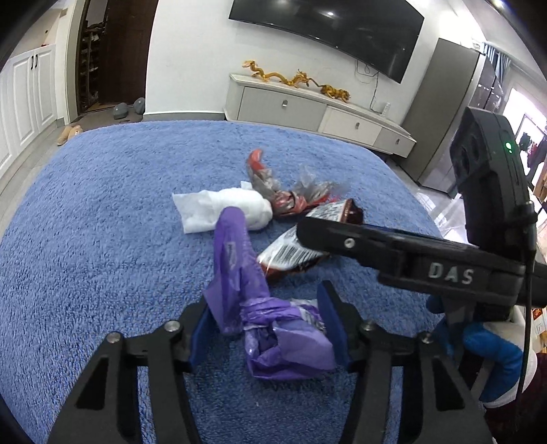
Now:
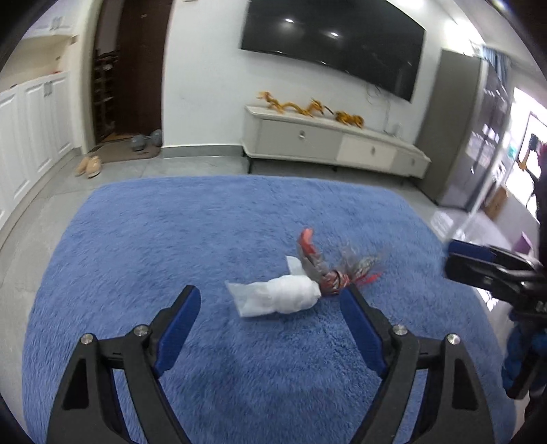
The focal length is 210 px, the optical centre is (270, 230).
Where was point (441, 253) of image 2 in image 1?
[417, 211]
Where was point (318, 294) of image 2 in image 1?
[268, 211]
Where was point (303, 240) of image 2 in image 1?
[251, 158]
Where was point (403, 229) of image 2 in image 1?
[376, 181]
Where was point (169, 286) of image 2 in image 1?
[120, 207]
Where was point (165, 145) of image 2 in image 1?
[147, 112]
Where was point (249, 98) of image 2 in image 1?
[235, 67]
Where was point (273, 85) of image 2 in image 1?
[260, 56]
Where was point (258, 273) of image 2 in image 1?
hidden
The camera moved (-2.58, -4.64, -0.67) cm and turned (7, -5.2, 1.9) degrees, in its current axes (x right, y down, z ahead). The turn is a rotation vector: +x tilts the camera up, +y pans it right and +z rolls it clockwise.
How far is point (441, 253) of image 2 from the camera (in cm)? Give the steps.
Match in image 1: (417, 211)
Lens distortion: too large to triangulate
Depth ~ 26.3 cm
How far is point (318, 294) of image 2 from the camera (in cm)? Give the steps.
Match in image 1: (268, 211)
Lens distortion: small
With the camera's turn undone = (268, 211) rotated by (-7, 5.2, -1.9) degrees = (287, 236)
Disparity in y = 236 - 294 = -58 px
Pixels from centre = 236 - 230 = 6 px
Depth = (focal length * move down - pixels from centre * move ahead) / disparity = (210 * (-4.64) - 6 * (-0.67)) / (-58) = (-974.4 - (-4.02)) / (-58) = -970.38 / (-58) = 16.7 cm
